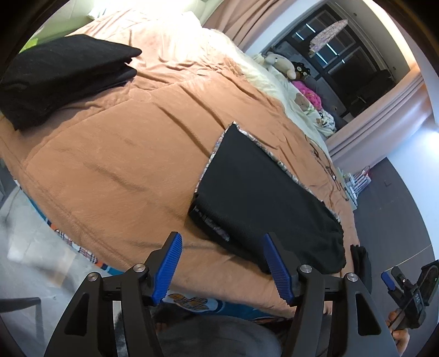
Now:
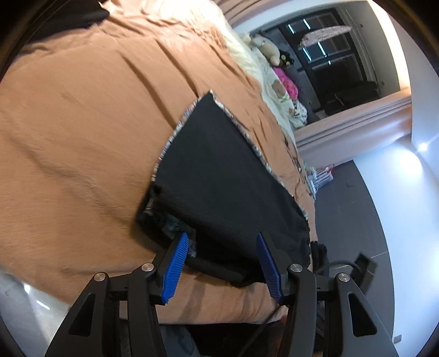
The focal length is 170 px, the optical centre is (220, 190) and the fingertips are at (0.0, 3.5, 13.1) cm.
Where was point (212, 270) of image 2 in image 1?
[243, 255]
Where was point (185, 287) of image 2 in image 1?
[221, 264]
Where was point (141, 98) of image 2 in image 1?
[180, 138]
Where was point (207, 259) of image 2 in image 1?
[238, 244]
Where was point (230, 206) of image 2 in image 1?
[258, 210]
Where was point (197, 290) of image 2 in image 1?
[231, 269]
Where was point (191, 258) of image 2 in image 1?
[225, 242]
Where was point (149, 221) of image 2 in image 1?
[196, 215]
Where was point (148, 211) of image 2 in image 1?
[196, 209]
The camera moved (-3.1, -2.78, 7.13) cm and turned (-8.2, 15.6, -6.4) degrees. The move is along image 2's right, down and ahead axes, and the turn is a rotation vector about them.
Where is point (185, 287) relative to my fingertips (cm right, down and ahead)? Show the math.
Same point in image 1: (221, 264)
Lens distortion: too large to triangulate
Depth ≈ 13.9 cm
Right of the camera ≈ -3.3 cm
Down from the camera ≈ 9.1 cm
Offset = (right, down, depth) - fingertips = (-3.3, 9.1, 13.9) - (0.0, 3.5, 13.1) = (-3.3, 5.6, 0.8) cm
Would closing now pinch that exact spot? no
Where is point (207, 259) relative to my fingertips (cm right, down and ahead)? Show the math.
Same point in image 1: (238, 244)
Lens distortion: small
With the camera's turn undone = (238, 244) rotated by (8.2, -15.6, 6.4) degrees = (187, 218)
Parallax in y = 218 - 259 = -41 px
Pixels from centre = 218 - 190 = 28 px
Depth = (focal length × move down - pixels from centre × move ahead) / parallax = (170 × (-2.78) - 28 × 7.13) / (-41) = (-472.6 - 199.64) / (-41) = -672.24 / (-41) = 16.4 cm
Right of the camera ≈ -1.3 cm
Down from the camera ≈ 7.0 cm
Offset = (right, down, depth) - fingertips = (-1.3, 7.0, 16.4) - (0.0, 3.5, 13.1) = (-1.3, 3.5, 3.3) cm
Would closing now pinch that exact spot? no
